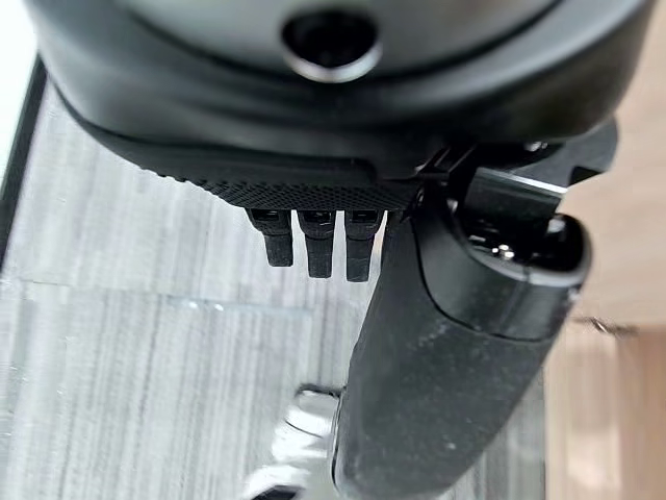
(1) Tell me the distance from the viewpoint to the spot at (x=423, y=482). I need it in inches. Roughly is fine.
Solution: I'd estimate 3 inches.
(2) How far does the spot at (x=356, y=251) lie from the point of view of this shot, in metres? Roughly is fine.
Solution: About 0.16 metres from the camera.
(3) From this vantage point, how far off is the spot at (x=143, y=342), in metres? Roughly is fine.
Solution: 0.56 metres or so.
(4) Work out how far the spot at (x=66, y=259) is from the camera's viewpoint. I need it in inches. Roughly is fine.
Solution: Around 22 inches.
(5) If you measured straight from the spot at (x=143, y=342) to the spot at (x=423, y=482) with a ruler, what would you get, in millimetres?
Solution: Roughly 618 millimetres in a straight line.
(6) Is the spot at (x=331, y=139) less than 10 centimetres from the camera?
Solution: Yes.
